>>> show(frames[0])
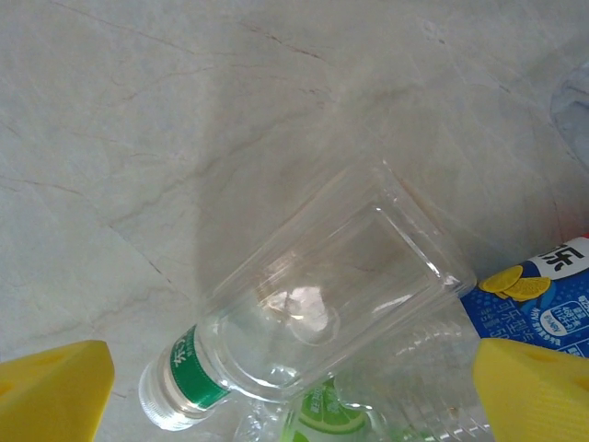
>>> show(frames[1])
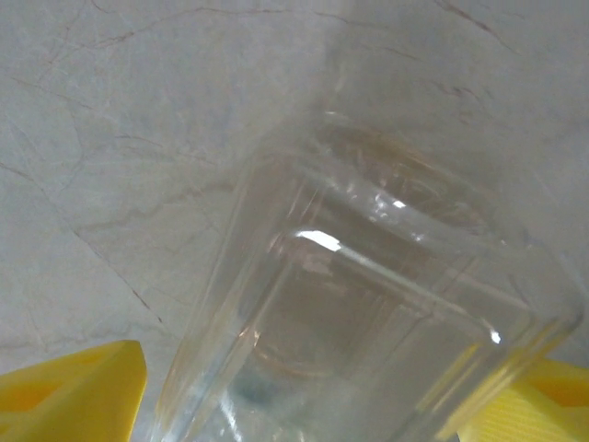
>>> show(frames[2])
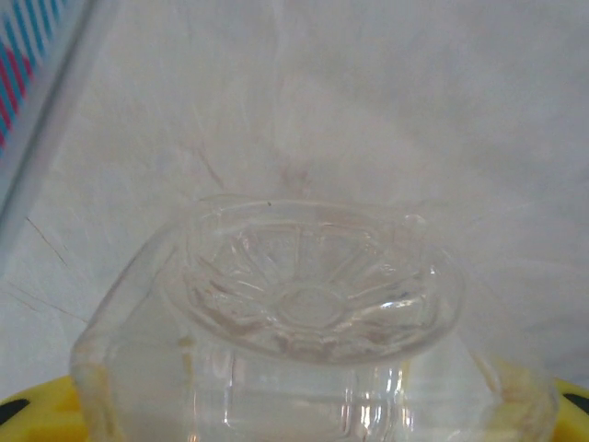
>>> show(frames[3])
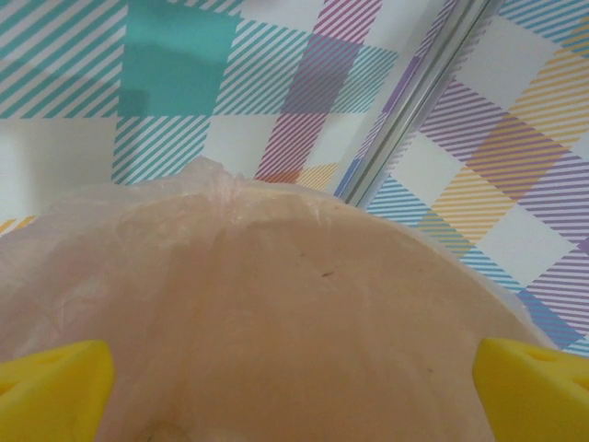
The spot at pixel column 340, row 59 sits 0.40 meters from the camera.
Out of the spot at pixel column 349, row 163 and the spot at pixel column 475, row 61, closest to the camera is the spot at pixel column 475, row 61.
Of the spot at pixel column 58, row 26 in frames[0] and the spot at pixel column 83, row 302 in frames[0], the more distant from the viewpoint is the spot at pixel column 83, row 302 in frames[0].
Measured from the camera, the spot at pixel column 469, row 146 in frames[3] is 0.52 meters away.
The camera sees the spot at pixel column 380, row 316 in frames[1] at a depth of 0.12 meters.
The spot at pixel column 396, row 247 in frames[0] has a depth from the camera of 0.17 meters.
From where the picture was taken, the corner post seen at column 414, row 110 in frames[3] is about 0.54 meters away.
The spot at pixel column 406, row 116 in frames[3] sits 0.55 meters from the camera.
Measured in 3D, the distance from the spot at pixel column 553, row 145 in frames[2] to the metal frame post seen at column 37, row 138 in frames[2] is 0.28 meters.
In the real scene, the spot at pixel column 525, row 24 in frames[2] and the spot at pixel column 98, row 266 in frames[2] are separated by 0.26 meters, point to point.
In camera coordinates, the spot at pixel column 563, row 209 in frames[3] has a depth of 0.46 meters.
